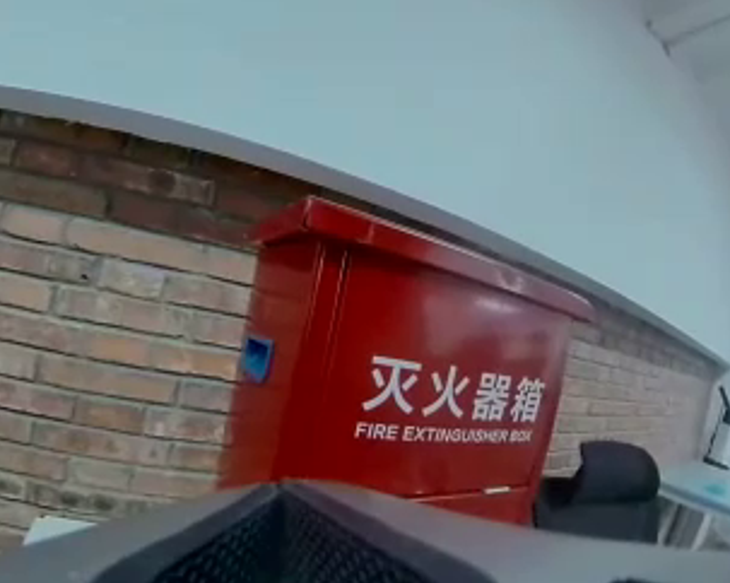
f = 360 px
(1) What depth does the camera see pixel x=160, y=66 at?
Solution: Pixel x=160, y=66 sits about 0.411 m away.
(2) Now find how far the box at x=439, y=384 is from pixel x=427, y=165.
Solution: roughly 0.443 m
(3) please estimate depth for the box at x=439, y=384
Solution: Around 0.309 m.
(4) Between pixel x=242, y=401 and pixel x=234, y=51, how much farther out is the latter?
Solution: 0.121 m behind.
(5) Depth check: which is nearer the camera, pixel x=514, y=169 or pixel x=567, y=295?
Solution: Pixel x=567, y=295, I think.
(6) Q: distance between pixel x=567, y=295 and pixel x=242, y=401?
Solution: roughly 0.362 m
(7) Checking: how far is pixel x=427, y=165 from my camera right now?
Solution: Around 0.633 m.
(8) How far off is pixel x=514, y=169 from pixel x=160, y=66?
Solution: Looks like 0.679 m.
